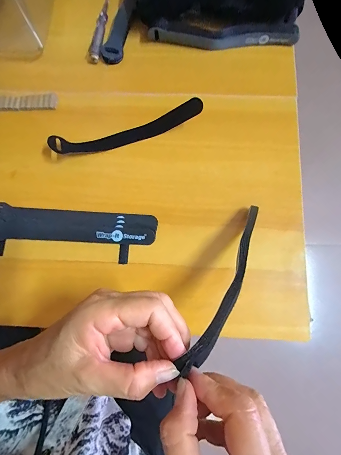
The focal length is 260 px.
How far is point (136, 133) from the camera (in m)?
0.308
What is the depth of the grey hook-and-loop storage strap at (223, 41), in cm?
35.3
